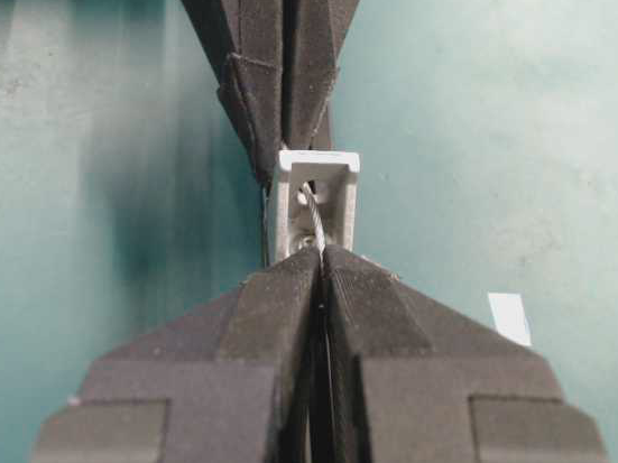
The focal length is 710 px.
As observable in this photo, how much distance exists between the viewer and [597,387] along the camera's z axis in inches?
4.02

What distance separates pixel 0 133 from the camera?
22.9cm

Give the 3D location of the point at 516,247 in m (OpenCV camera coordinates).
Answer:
(0.069, 0.005, 0.238)

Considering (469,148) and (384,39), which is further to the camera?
(384,39)

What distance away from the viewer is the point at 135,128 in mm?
239

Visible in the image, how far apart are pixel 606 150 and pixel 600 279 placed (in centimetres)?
5.8

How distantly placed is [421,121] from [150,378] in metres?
0.209

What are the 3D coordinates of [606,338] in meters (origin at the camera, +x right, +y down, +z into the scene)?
(0.044, 0.016, 0.106)

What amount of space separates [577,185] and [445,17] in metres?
0.089

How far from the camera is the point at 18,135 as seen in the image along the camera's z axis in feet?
0.755

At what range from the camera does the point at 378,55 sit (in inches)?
10.83

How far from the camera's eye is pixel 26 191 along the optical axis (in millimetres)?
220

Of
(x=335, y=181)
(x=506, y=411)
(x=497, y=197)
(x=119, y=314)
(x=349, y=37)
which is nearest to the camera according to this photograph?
(x=506, y=411)

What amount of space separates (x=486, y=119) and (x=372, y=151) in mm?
49

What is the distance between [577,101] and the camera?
0.279 m

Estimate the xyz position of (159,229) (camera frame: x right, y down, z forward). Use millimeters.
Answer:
(-46, -1, 220)

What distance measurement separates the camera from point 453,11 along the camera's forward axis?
0.969 ft

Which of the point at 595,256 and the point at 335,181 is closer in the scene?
the point at 335,181

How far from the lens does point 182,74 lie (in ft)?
0.835

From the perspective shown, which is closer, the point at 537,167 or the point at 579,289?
the point at 579,289

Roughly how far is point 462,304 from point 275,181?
8.4cm

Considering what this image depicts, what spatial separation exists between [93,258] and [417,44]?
15.2 cm

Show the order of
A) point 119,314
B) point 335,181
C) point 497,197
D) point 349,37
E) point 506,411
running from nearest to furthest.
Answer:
point 506,411 → point 119,314 → point 335,181 → point 497,197 → point 349,37
